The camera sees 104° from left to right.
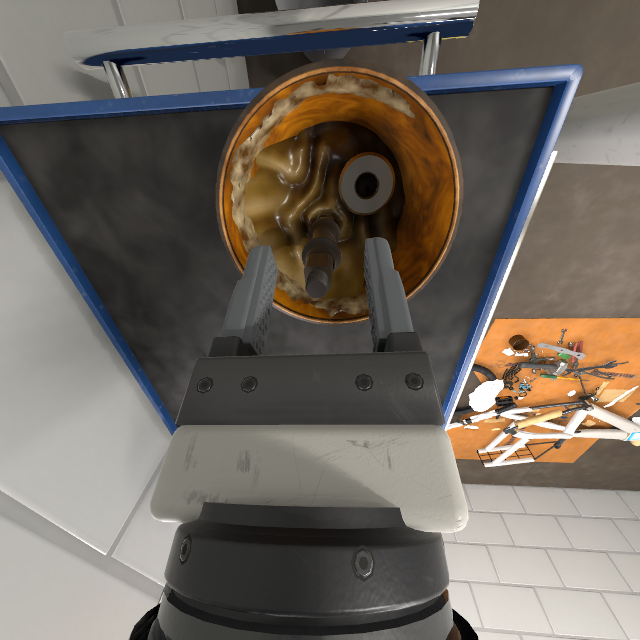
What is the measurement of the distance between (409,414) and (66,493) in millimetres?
431

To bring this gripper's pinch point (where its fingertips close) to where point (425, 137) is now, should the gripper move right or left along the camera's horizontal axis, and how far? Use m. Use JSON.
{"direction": "right", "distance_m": 0.059}

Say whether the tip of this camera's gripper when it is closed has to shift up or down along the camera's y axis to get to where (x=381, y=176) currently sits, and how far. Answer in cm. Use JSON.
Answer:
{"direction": "up", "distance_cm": 7.4}

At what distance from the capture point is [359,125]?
18.9 centimetres

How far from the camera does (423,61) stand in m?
0.22

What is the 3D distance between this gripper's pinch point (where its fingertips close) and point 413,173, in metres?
0.12

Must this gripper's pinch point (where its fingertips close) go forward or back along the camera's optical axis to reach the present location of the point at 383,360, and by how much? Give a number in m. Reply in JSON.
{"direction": "back", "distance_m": 0.057}

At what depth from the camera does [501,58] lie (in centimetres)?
83.2

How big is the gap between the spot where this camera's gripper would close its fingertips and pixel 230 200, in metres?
0.07

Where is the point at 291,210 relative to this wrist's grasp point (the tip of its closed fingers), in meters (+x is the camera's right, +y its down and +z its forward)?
(-0.023, -0.059, 0.083)

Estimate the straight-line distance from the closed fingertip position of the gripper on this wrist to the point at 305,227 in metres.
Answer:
0.11

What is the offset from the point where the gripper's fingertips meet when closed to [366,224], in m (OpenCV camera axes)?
(0.041, -0.051, 0.093)

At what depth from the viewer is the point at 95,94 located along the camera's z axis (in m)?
0.33

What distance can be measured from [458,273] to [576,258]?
4.680ft

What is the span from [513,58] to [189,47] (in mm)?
1155

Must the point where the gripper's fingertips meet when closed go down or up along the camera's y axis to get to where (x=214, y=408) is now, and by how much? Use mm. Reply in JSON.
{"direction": "down", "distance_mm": 56}

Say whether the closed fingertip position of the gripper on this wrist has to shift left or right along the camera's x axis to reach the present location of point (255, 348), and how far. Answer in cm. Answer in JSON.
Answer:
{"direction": "left", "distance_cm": 2.4}

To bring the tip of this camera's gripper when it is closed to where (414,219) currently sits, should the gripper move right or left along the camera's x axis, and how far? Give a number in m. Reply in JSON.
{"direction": "right", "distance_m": 0.074}

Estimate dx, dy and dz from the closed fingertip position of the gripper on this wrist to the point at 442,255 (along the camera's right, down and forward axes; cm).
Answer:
(7.6, -0.7, 2.8)

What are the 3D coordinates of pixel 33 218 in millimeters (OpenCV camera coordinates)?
(-277, -98, 242)
